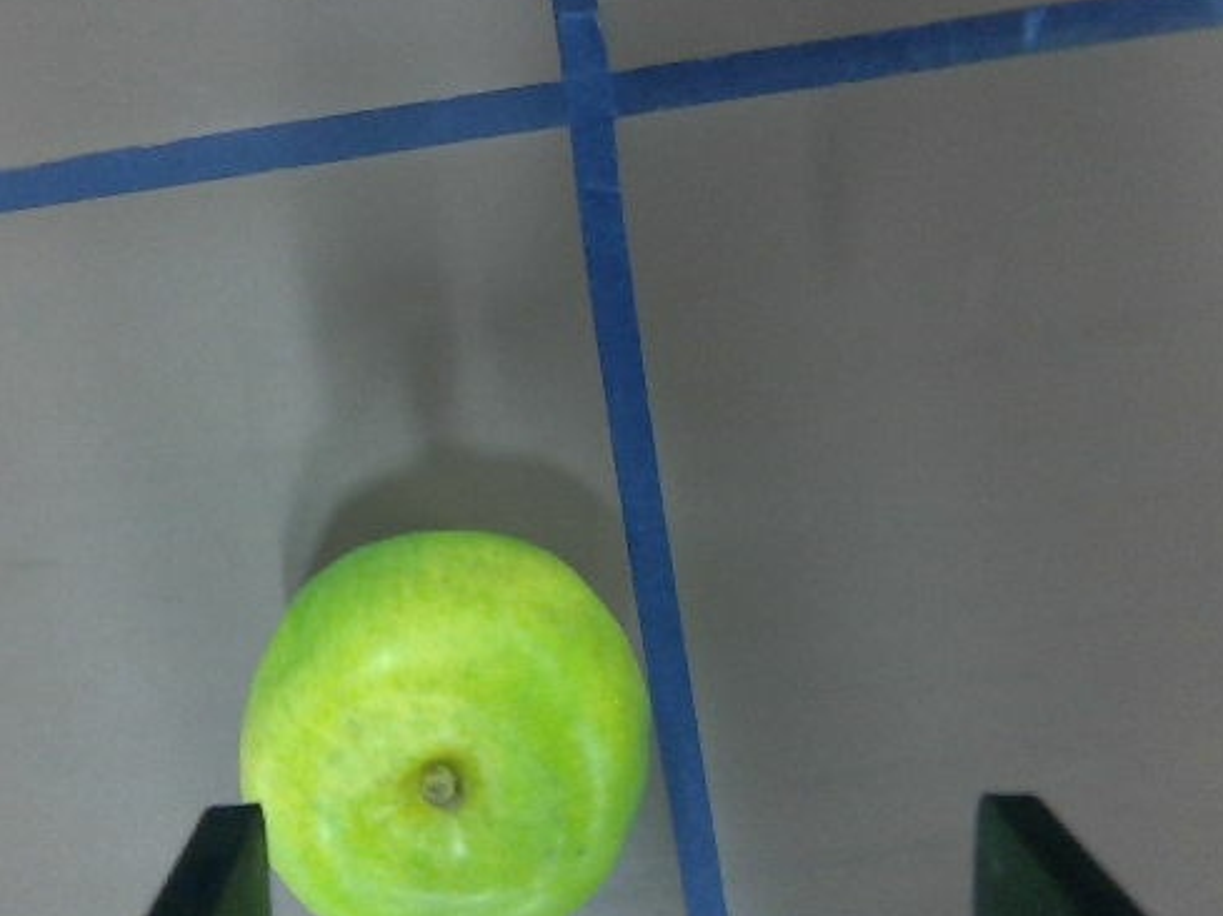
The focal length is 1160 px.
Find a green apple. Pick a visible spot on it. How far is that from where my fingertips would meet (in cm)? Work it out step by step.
Where the fingertips would meet: at (614, 823), depth ≈ 16.0 cm
Green apple: at (448, 734), depth ≈ 21.1 cm
Forward = object depth - fingertip depth = 21.1 - 16.0 = 5.1 cm
Right of the fingertips ≈ -2.6 cm
Down from the fingertips ≈ 0.2 cm
Distance = √(forward² + right² + down²) = √(5.1² + (-2.6)² + 0.2²) = 5.7 cm
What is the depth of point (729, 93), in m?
0.26
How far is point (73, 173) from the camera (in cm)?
25.6
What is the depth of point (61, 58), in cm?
25.1
